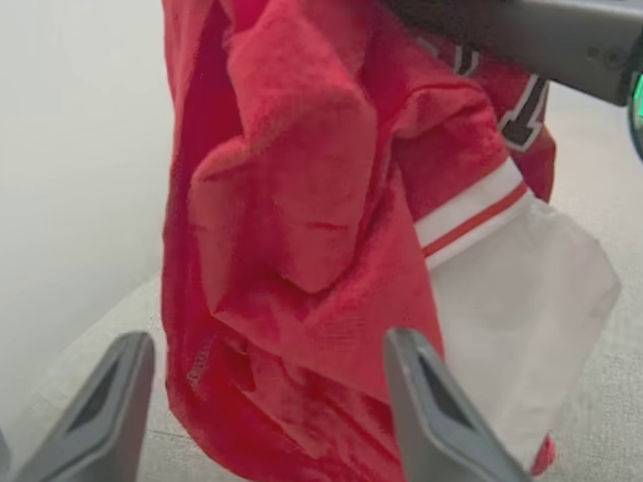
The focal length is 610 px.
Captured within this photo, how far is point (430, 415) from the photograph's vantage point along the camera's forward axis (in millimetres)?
83

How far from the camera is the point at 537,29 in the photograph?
18.1 cm

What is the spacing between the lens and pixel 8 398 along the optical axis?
73.4 cm

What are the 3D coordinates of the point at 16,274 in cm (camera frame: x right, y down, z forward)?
(-38.8, 4.2, 74.9)

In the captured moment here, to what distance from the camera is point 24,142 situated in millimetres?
762

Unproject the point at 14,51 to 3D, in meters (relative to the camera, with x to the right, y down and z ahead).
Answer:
(-0.379, -0.235, 0.747)

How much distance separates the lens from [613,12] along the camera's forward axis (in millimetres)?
167

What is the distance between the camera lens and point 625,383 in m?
0.361

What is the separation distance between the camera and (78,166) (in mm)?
863

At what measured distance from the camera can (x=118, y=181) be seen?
948mm

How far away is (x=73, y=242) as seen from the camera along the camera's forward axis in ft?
2.799

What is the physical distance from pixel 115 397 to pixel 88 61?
894 mm

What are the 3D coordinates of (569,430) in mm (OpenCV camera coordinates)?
(138, 105, 334)
